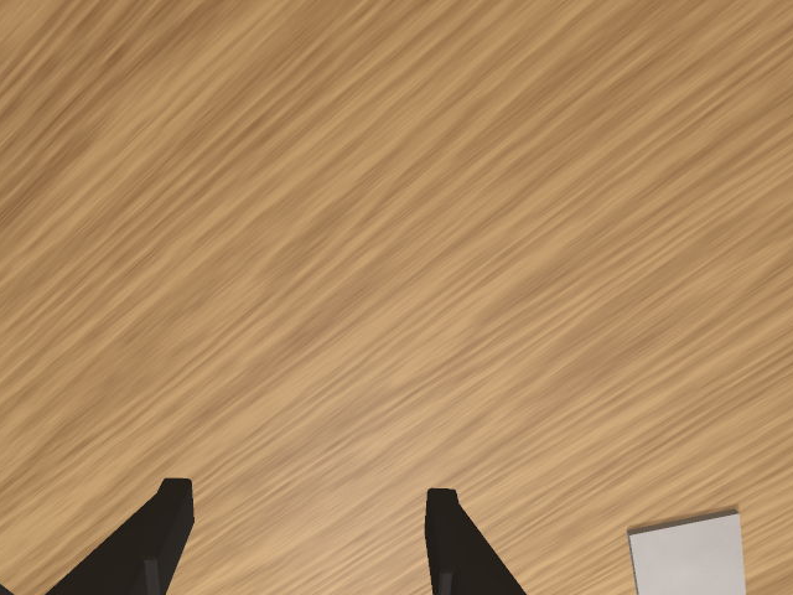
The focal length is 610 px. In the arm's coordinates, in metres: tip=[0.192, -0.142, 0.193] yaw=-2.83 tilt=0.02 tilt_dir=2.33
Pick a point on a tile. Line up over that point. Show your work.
Tile: at (689, 555)
Spot straight below the gripper: (330, 319)
Offset right in the image ≈ 0.171 m
Offset up in the image ≈ -0.113 m
Image right, in the arm's axes = (cos(yaw), sin(yaw)) = (cos(-2.83), sin(-2.83)) = (-0.952, -0.307)
Image up, in the arm's axes = (-sin(yaw), cos(yaw)) = (0.307, -0.952)
Move = offset right × image right + offset up × image up = 0.171 × (-0.952, -0.307) + (-0.113) × (0.307, -0.952) = (-0.197, 0.055) m
Goal = tip + move = (0.192, -0.142) + (-0.197, 0.055) = (-0.005, -0.087) m
Distance to move = √((-0.197)² + 0.055²) = 0.205 m
Already lined up (within 0.02 m)? 0.205 ≥ 0.02, so no
